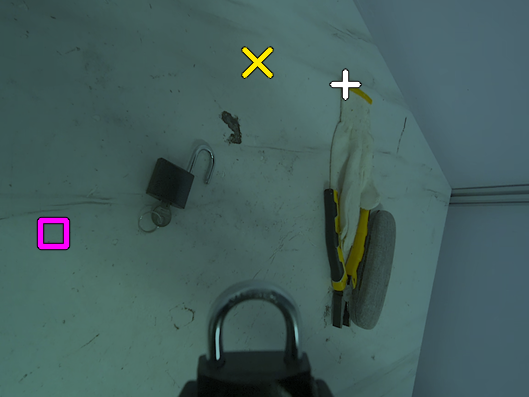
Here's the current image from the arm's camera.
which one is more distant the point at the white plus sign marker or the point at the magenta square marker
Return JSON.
{"answer": "point at the white plus sign marker"}
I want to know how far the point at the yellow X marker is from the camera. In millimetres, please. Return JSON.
{"answer_mm": 329}
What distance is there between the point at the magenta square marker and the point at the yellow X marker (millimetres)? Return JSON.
{"answer_mm": 238}
